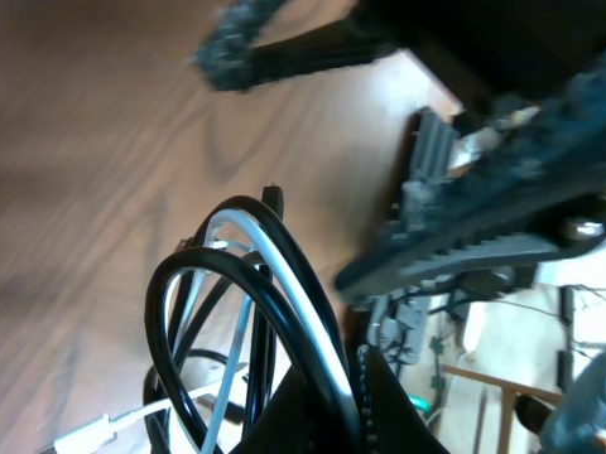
<question>Could you estimate how far the spot at (51, 285) is from the camera?</question>
<answer>269 mm.</answer>
<question>Would you say the spot at (400, 410) or the spot at (547, 382) is farther from the camera?</question>
<answer>The spot at (547, 382).</answer>
<question>Kindly provide the distance between the spot at (422, 148) and the spot at (462, 83).</question>
<answer>349 mm.</answer>
